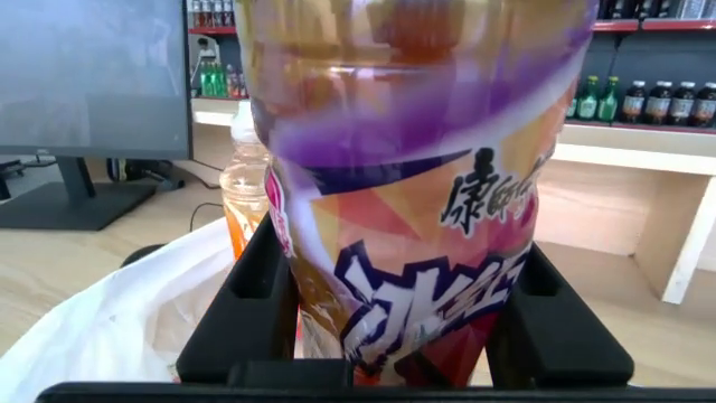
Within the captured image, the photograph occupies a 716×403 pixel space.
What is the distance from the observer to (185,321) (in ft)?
1.26

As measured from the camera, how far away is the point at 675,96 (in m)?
1.57

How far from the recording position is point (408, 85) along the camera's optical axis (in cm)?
5.3

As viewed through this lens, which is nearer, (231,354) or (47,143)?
(231,354)

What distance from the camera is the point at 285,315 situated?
0.08m

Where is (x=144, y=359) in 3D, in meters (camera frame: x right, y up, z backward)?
(-0.190, -0.142, -0.330)

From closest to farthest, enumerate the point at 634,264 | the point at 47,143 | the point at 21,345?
the point at 21,345, the point at 634,264, the point at 47,143

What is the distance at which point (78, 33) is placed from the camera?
22.52 inches

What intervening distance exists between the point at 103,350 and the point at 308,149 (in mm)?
337

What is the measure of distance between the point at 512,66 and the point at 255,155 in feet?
0.88

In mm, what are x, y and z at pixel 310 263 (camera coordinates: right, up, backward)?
(-9, -12, -74)

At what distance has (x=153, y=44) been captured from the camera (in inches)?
22.33

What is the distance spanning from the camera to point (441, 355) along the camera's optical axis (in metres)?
0.08

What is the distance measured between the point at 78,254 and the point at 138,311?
0.861ft

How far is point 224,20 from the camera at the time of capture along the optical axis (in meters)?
1.97

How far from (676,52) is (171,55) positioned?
81.25 inches

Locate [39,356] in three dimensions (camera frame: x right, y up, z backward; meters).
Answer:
(-0.218, -0.107, -0.254)

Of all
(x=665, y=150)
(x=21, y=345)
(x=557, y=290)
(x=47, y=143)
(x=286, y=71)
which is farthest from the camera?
(x=47, y=143)

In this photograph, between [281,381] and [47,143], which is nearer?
[281,381]

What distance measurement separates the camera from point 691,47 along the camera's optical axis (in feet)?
5.26

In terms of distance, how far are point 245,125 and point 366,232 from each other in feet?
0.83

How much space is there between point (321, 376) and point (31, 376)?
293 mm

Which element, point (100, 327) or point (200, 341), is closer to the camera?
point (200, 341)
